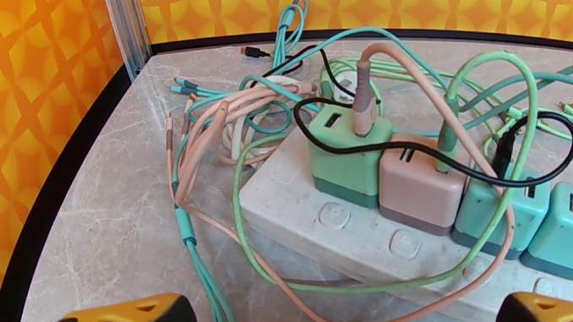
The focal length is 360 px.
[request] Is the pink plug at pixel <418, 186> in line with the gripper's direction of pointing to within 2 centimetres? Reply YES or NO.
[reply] NO
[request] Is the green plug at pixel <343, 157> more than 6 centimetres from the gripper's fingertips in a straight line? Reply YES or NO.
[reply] YES
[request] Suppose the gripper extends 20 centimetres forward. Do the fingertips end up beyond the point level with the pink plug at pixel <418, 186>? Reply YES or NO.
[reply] YES
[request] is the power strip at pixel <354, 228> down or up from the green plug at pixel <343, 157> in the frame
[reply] down
